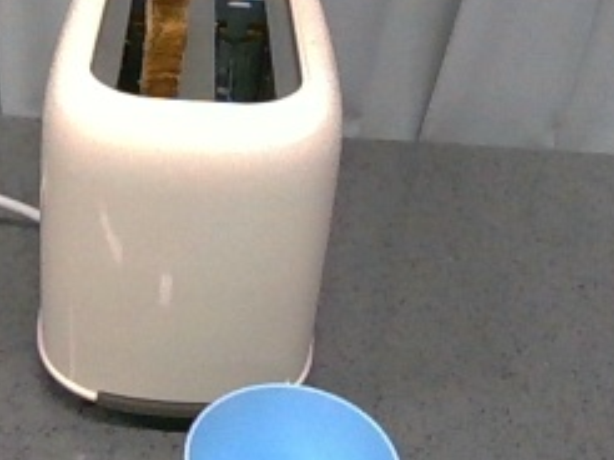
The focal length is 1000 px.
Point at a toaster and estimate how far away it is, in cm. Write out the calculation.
Position in the image: (190, 206)
Edge pixels: (43, 173), (335, 183)
Apparent size = √((335 − 43)² + (183 − 173)²) = 292 px
Actual size ≈ 12.4 cm
Depth = focal length × actual size / apparent size = 1000 × 12.4 / 292 = 42.5 cm
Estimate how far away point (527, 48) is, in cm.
67.8
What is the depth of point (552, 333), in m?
0.556
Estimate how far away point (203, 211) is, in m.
0.410
